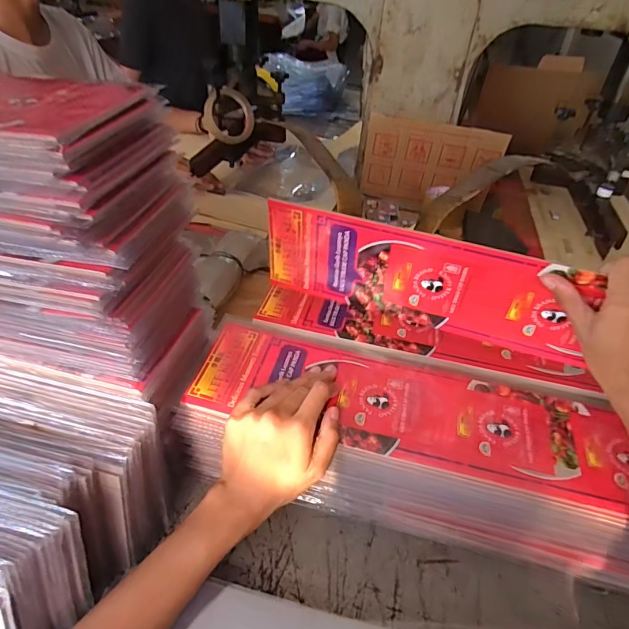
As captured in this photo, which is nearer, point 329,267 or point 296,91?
point 329,267

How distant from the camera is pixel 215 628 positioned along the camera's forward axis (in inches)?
12.82

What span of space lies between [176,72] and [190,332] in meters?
2.00

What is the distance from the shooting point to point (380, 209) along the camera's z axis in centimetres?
86.0

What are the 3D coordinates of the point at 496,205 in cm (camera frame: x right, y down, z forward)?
(38.4, -23.0, 93.0)

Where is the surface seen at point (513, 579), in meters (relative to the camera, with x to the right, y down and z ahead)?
(0.169, 0.225, 0.374)

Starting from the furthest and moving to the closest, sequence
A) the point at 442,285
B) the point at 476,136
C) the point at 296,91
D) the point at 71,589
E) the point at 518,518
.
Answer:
the point at 296,91 > the point at 476,136 > the point at 442,285 > the point at 518,518 > the point at 71,589

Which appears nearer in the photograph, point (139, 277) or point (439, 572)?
point (139, 277)

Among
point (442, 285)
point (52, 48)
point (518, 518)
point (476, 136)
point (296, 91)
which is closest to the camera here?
point (518, 518)

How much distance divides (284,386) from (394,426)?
0.337 feet

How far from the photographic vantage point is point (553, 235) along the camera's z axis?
2.651 ft

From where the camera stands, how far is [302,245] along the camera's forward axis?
1.446ft

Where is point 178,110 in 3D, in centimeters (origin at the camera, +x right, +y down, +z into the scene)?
(-32.4, -48.7, 105.3)

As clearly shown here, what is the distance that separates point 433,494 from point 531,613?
0.391ft

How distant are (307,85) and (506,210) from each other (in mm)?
670

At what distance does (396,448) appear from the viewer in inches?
14.58

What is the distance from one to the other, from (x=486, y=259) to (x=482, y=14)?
528mm

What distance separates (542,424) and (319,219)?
0.27 m

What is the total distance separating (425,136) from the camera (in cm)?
79.4

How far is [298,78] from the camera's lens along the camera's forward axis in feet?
4.14

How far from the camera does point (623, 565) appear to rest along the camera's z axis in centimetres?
38.5

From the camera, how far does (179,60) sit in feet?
6.63

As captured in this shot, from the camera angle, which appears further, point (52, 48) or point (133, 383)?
point (52, 48)
